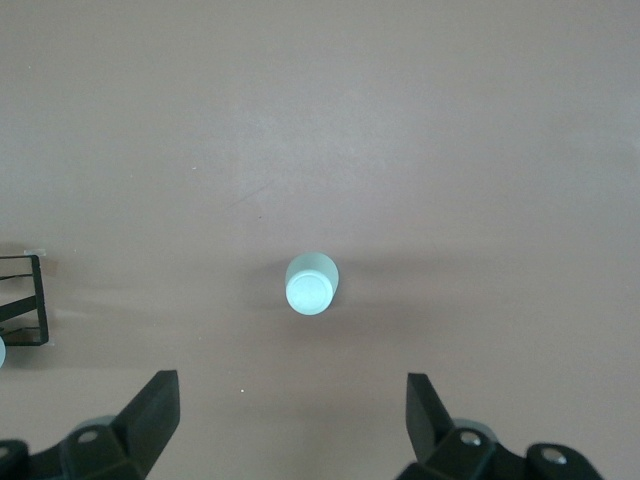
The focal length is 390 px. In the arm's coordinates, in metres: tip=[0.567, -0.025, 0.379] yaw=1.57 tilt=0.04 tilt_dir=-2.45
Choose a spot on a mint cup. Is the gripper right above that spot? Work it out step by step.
Mint cup: at (312, 277)
Where the gripper would land: (317, 269)
Offset right in the image: about -0.005 m
Offset up in the image: about -0.009 m
Image right, in the arm's axes = (cos(yaw), sin(yaw)) = (cos(1.57), sin(1.57)) = (0.001, 1.000)
Image up, in the arm's axes = (-sin(yaw), cos(yaw)) = (-1.000, 0.001)
Move = offset right * image right + offset up * image up = -0.005 * (0.001, 1.000) + (-0.009) * (-1.000, 0.001) = (0.009, -0.005) m
New position = tip + move = (0.567, -0.025) + (0.009, -0.005) = (0.576, -0.030) m
Length of the move = sqrt(0.009^2 + (-0.005)^2) = 0.010 m
Lined up (within 0.02 m)? 0.010 < 0.02, so yes
